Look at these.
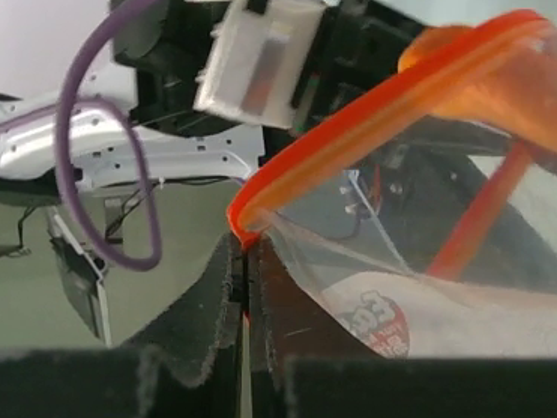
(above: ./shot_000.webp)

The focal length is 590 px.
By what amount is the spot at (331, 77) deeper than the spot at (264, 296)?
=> 17.9cm
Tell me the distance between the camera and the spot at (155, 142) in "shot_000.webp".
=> 57.2cm
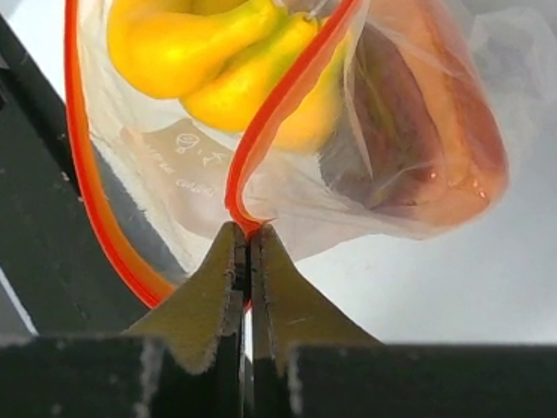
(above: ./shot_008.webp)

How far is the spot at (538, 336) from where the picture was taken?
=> 35.6cm
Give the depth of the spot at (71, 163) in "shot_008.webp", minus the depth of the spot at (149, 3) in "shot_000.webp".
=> 24.2cm
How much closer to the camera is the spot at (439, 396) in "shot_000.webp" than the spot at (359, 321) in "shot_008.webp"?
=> 37.3cm
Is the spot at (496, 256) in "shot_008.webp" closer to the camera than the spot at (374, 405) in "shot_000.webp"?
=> no
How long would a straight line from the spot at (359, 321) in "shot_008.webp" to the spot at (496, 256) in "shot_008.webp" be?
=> 10.0cm
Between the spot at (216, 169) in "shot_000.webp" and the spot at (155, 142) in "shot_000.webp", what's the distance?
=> 7.2cm
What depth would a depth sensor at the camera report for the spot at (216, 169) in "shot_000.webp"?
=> 60.9cm
